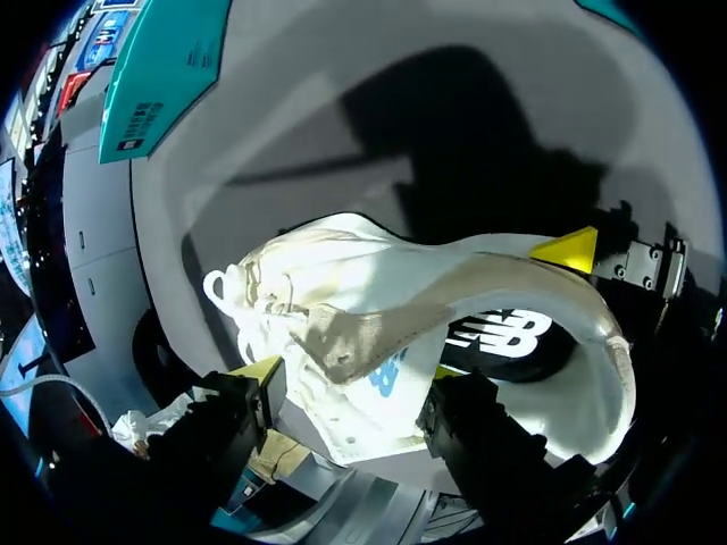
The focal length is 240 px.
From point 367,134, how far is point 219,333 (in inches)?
14.86

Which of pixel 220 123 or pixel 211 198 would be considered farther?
pixel 211 198

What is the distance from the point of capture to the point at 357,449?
8.3 cm

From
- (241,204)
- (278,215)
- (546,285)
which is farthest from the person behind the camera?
(241,204)

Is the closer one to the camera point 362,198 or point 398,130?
point 398,130

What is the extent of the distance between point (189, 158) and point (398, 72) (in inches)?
12.35

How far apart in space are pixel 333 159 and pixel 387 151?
4.4 centimetres

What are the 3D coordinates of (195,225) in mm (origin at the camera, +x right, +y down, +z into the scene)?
(-237, -69, 296)

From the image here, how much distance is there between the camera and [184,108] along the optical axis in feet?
0.774

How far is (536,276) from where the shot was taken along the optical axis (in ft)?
0.238

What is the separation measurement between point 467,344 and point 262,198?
212 mm

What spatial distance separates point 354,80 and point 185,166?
0.294 meters

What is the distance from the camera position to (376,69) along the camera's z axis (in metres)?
0.129

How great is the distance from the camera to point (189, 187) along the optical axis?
0.927 ft

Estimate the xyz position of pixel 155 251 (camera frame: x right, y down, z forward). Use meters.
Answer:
(-0.509, -0.052, 0.453)

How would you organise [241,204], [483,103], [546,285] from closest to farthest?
[546,285], [483,103], [241,204]

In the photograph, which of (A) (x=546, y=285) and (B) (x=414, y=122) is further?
(B) (x=414, y=122)

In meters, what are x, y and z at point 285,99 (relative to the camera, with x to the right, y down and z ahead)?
(-0.063, -0.156, 0.169)

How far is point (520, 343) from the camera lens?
0.343 ft

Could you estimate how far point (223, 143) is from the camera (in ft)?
0.727

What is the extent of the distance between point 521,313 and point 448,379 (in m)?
0.059

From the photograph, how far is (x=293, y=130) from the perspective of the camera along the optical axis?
176 millimetres

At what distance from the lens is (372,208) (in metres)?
0.168
